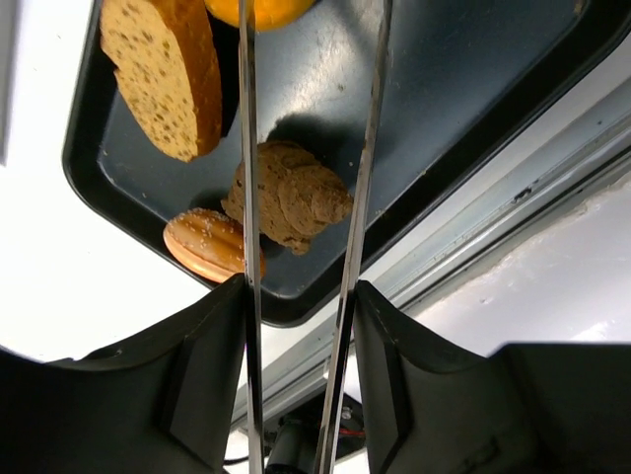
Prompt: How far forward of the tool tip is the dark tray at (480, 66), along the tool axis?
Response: around 12.9 centimetres

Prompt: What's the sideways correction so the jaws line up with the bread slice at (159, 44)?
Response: left by 7.7 centimetres

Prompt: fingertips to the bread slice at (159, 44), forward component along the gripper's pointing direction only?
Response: around 12.5 centimetres

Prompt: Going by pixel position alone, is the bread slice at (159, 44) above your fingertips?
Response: yes

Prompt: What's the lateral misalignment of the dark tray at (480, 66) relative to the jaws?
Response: right by 9.7 centimetres

